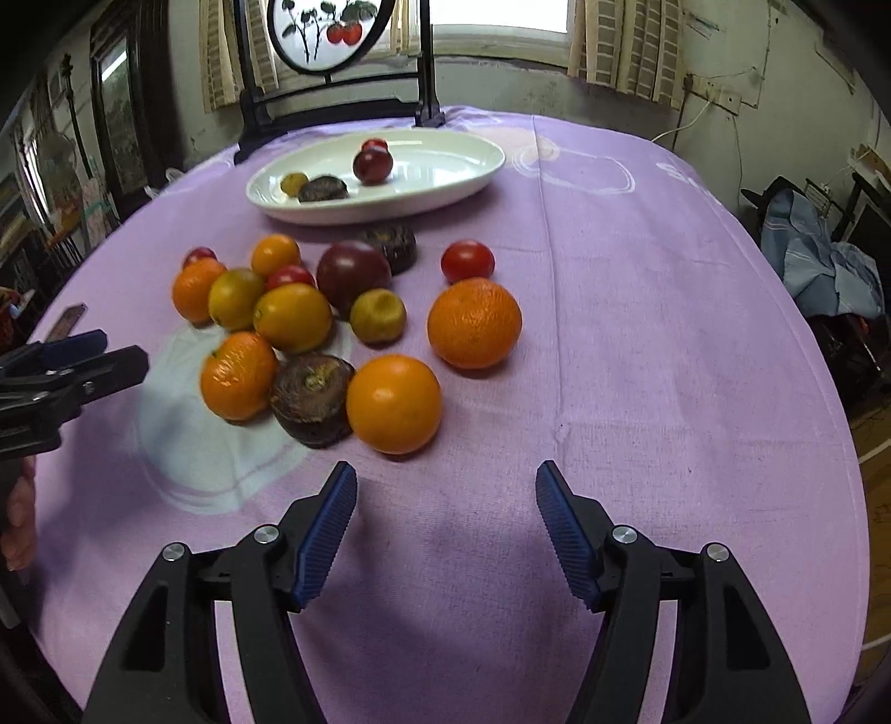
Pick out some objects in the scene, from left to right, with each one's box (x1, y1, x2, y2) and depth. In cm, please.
- orange fruit: [172, 258, 226, 325], 17.1 cm
- orange fruit: [200, 332, 278, 422], 13.1 cm
- orange fruit: [208, 268, 265, 331], 16.4 cm
- black framed stand: [234, 0, 445, 164], 45.1 cm
- white oval plate: [246, 129, 505, 226], 30.9 cm
- orange fruit: [251, 234, 301, 278], 19.0 cm
- orange fruit: [253, 283, 332, 354], 15.2 cm
- red cherry tomato: [266, 265, 316, 291], 18.0 cm
- orange fruit: [346, 355, 443, 455], 11.9 cm
- red cherry tomato: [353, 146, 393, 185], 26.8 cm
- orange fruit: [427, 278, 522, 370], 14.4 cm
- red cherry tomato: [441, 239, 495, 284], 18.7 cm

